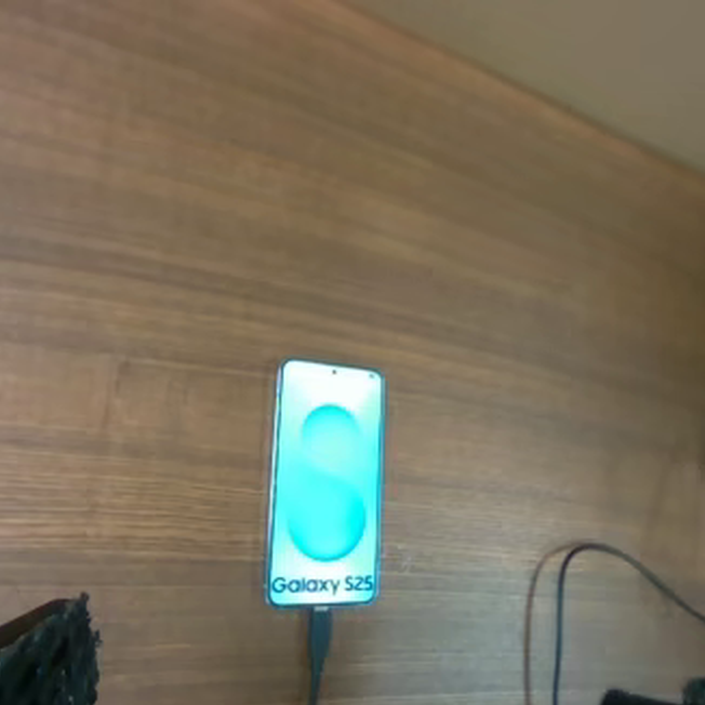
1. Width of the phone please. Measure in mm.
69mm
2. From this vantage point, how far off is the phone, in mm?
435mm
